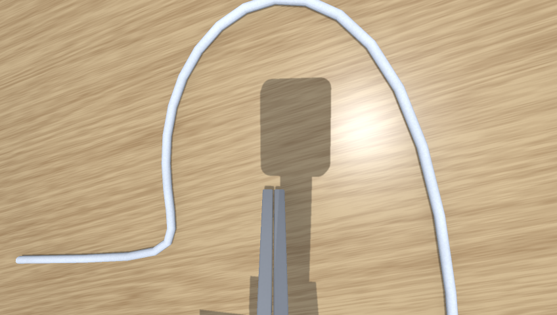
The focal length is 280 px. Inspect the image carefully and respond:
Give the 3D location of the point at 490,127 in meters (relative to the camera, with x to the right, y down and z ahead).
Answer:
(0.092, -0.013, 0.123)

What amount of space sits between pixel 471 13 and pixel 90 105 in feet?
0.635

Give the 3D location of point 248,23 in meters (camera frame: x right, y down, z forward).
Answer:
(-0.015, -0.065, 0.137)

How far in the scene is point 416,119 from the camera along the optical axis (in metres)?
0.124

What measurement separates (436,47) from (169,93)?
0.426 ft

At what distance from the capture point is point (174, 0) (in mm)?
143

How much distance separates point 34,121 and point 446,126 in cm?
22.1

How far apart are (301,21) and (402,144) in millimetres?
74

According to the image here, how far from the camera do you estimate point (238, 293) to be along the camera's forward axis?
15.2cm

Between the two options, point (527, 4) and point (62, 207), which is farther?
point (62, 207)

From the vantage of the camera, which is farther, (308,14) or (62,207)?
(62,207)

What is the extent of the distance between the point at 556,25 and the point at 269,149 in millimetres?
130

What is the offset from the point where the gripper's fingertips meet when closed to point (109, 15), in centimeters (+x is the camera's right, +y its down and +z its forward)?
(-8.7, -9.6, 1.2)

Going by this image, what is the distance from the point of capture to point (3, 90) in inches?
6.56

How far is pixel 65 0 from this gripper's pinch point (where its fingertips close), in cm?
15.6

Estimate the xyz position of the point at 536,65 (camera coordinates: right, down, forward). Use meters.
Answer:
(0.107, -0.038, 0.117)

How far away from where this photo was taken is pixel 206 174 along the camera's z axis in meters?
0.149

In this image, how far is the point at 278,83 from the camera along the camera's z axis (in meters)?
0.137

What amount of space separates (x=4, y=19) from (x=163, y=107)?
0.362 feet

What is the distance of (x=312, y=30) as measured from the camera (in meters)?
0.132

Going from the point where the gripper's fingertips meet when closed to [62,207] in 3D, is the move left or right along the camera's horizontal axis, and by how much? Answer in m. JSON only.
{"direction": "left", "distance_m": 0.126}

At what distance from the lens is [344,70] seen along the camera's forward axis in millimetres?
131

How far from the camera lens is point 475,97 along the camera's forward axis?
12.2cm
